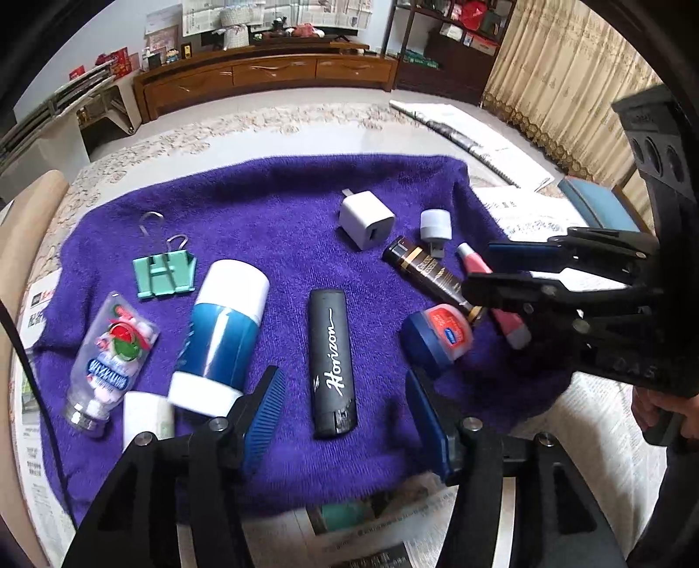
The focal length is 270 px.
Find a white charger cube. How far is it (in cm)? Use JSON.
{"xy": [367, 219], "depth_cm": 16.1}
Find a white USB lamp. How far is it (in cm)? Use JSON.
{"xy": [433, 230], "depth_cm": 17.3}
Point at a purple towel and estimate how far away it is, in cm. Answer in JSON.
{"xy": [271, 197], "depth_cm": 18.9}
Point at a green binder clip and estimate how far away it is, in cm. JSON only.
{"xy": [164, 271], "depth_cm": 13.9}
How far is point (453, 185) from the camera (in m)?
0.197
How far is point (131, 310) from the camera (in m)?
0.112
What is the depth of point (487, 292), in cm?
12.8
